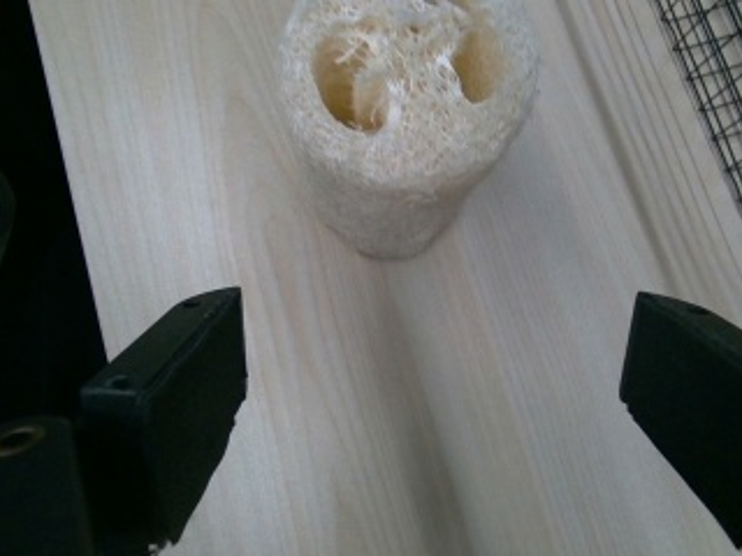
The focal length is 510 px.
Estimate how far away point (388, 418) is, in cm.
18.0
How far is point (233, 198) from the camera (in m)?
0.192
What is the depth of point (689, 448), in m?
0.080
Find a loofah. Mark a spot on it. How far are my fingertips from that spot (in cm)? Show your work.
Where the fingertips would meet: pixel (423, 316), depth ≈ 11.2 cm
Loofah: pixel (411, 72), depth ≈ 11.6 cm
Forward = object depth - fingertip depth = 11.6 - 11.2 = 0.4 cm
Right of the fingertips ≈ -0.2 cm
Down from the fingertips ≈ -5.6 cm
Total distance = √(forward² + right² + down²) = √(0.4² + (-0.2)² + (-5.6)²) = 5.6 cm
